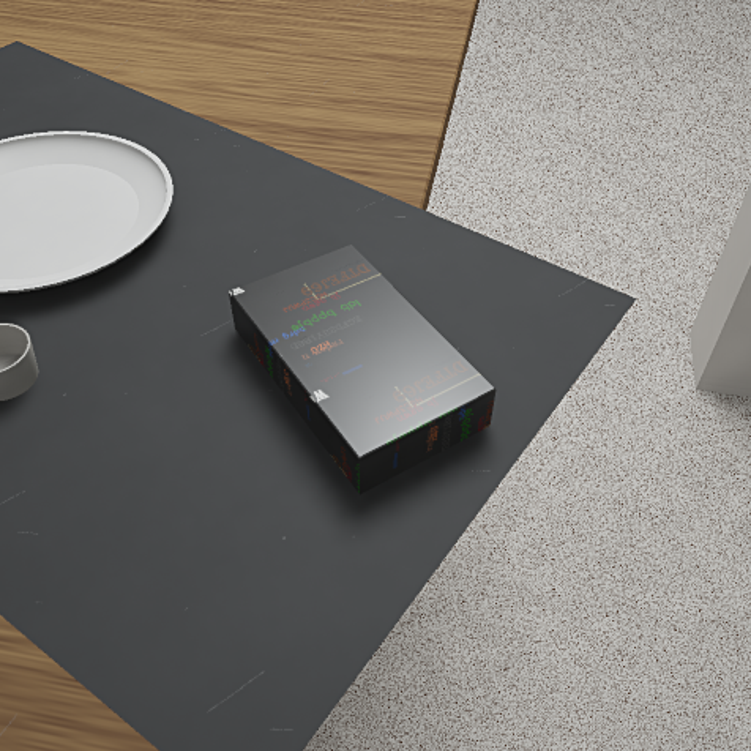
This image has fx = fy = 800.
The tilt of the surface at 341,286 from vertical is 90 deg.
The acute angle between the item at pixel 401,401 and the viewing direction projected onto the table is 33 deg.
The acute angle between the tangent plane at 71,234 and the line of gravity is 90 deg.
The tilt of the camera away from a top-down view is 43 deg.
